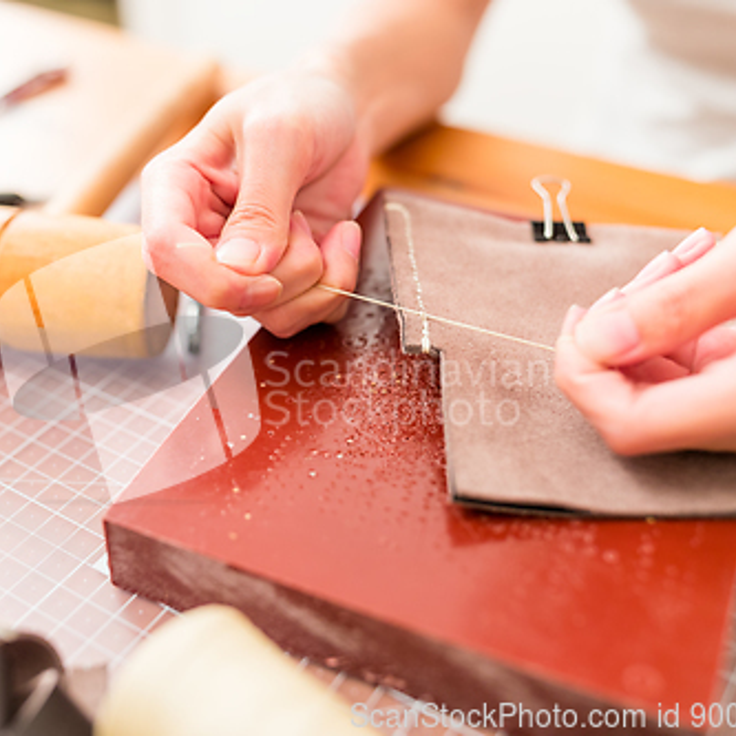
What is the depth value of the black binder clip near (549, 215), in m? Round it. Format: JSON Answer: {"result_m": 0.30}
